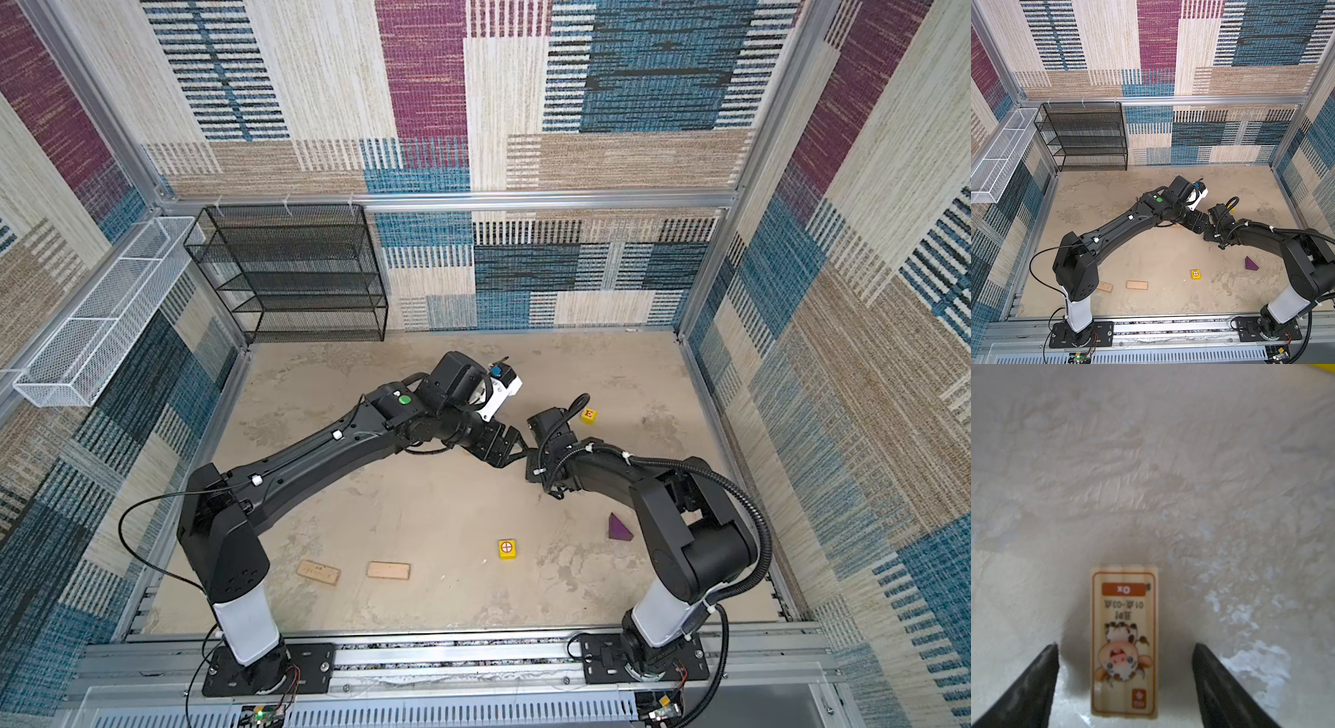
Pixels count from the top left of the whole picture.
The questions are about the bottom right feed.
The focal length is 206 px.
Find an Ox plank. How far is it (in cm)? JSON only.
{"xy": [1124, 603], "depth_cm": 8.7}
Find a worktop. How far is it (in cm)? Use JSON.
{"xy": [1153, 474], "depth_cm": 9.9}
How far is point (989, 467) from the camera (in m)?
0.105
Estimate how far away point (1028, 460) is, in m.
0.103
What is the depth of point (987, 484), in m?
0.105
